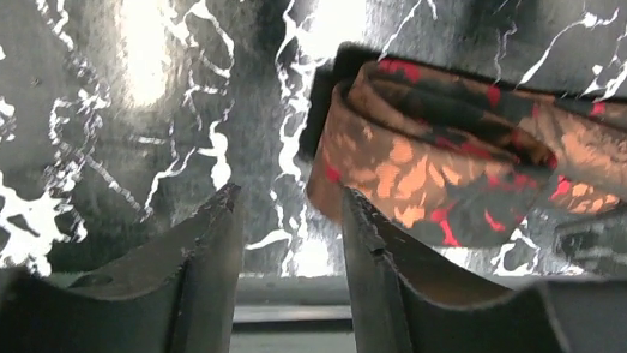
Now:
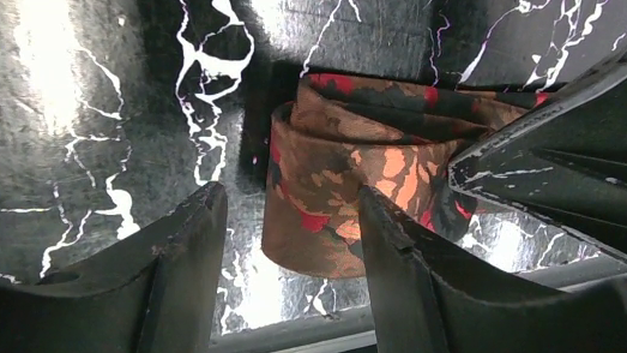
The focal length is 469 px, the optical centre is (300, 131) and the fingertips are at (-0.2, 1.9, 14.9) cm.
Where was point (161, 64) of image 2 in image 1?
[267, 35]
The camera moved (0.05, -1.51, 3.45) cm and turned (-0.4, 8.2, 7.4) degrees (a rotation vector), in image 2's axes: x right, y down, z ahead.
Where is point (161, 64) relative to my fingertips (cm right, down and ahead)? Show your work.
Match in image 1: (267, 35)
Lens distortion: small
Without the rotation = (267, 35) rotated by (0.4, -8.2, -7.4) degrees = (186, 39)
Parallax in x = 186 - 161 = 25 px
Pixels from centre = 186 - 300 = -114 px
Depth = (focal length × move right - pixels from centre × move ahead) / parallax = (469 × 0.05 - (-114) × 3.45) / 25 = (23.45 - (-393.3)) / 25 = 416.75 / 25 = 16.7 cm
Right of the camera = (x - centre x) × depth / focal length = (161 - 300) × 16.7 / 469 = -4.9 cm
Down from the camera = (y - centre y) × depth / focal length = (64 - 131) × 16.7 / 469 = -2.4 cm
Offset = (right, down, depth) - fingertips = (-4.9, -2.4, 16.7) - (-0.2, 1.9, 14.9) = (-4.7, -4.3, 1.8) cm
Is that point where the fingertips would close? no
